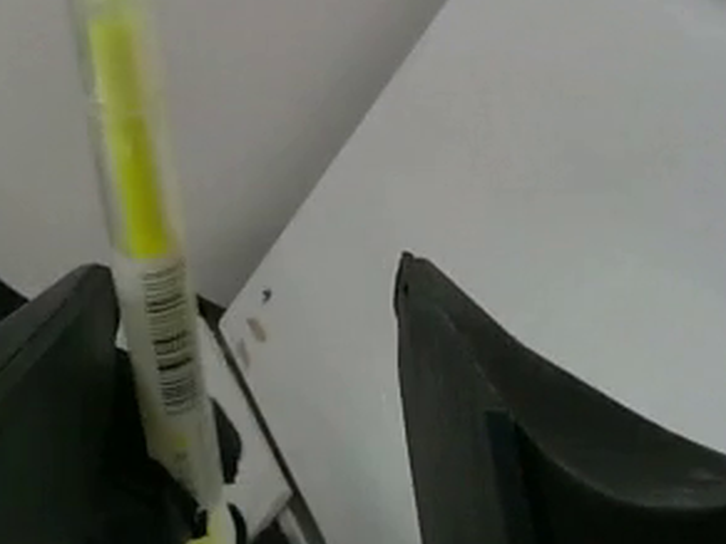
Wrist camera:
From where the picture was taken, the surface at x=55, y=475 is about 0.11 meters away.
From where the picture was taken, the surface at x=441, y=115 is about 0.60 meters away.
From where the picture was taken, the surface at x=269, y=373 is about 0.64 meters away.
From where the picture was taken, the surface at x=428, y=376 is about 0.12 meters away.
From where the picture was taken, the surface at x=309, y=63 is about 0.67 meters away.
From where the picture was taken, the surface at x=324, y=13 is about 0.66 meters away.
